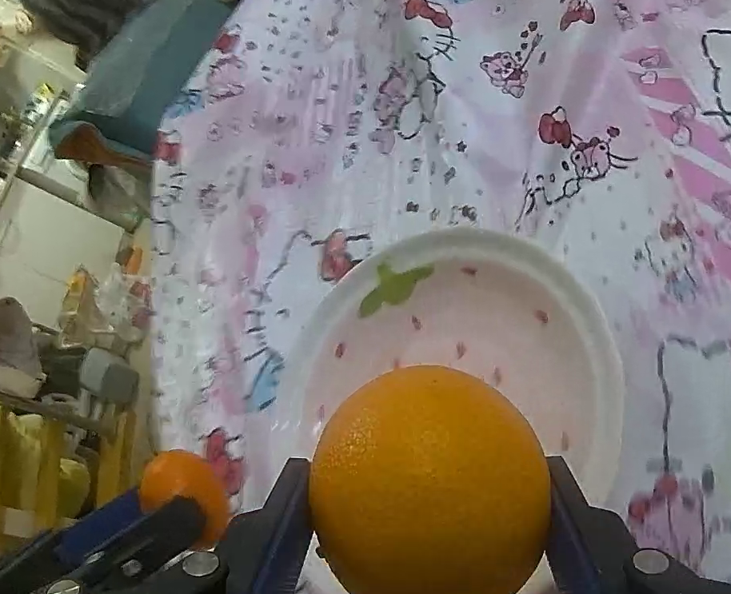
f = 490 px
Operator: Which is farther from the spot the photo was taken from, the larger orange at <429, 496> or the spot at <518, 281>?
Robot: The spot at <518, 281> is further.
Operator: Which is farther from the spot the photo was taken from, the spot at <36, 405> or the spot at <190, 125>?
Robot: The spot at <36, 405> is further.
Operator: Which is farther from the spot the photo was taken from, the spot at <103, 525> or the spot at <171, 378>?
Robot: The spot at <171, 378> is further.
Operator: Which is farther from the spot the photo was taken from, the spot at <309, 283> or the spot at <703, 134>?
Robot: The spot at <309, 283> is further.
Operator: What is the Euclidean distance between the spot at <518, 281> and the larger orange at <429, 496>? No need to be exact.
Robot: Somewhere around 0.15 m.
